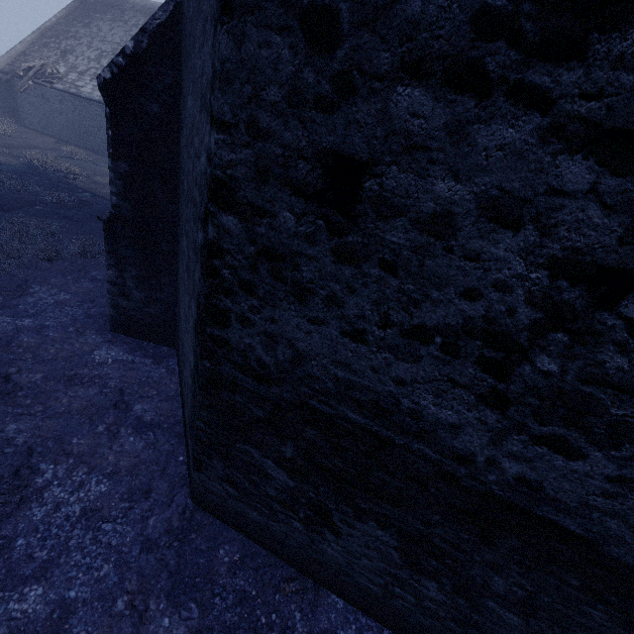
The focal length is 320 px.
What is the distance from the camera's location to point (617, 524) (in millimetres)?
1804

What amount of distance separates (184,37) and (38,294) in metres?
5.88

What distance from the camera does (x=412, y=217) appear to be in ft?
5.35

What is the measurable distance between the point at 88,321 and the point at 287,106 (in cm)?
635

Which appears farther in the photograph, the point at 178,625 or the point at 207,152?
the point at 178,625

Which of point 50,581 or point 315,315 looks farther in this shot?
point 50,581

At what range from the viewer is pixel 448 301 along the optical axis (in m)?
1.71

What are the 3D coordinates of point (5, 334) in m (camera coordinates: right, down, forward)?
(-5.33, 0.30, 5.42)

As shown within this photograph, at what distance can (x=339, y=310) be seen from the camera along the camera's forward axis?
201 cm

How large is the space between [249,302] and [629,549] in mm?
2761

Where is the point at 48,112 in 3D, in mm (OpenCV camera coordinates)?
(-17340, -13189, 20438)

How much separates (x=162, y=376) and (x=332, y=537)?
386 centimetres

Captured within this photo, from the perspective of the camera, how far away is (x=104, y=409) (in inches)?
183

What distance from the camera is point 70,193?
12211 mm

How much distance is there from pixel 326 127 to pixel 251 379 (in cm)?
187

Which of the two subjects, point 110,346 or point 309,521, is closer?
point 309,521

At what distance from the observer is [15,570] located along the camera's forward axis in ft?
9.79

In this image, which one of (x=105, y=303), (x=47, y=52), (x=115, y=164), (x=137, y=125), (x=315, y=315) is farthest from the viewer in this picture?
(x=47, y=52)

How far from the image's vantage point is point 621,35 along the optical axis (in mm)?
1126

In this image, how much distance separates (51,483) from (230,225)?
3.88m

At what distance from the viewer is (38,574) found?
300 cm

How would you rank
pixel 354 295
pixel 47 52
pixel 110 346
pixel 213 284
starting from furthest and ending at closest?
pixel 47 52, pixel 110 346, pixel 213 284, pixel 354 295

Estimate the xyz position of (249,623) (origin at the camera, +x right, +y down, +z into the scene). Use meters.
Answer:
(-0.65, 2.95, 3.04)
